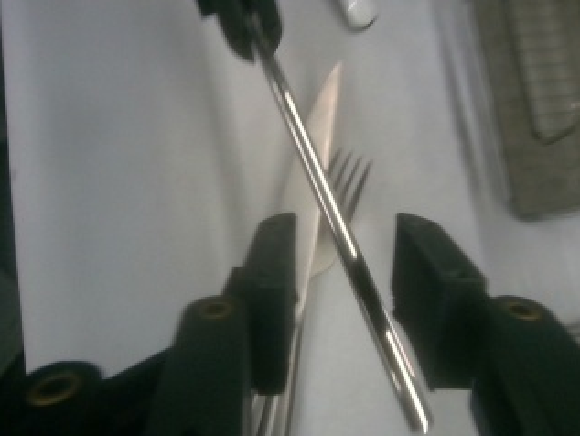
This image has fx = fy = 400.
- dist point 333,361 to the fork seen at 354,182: 9cm
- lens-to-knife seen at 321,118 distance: 19cm
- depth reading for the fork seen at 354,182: 21cm
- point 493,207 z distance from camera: 21cm
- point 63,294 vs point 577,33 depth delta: 4cm
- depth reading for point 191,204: 20cm
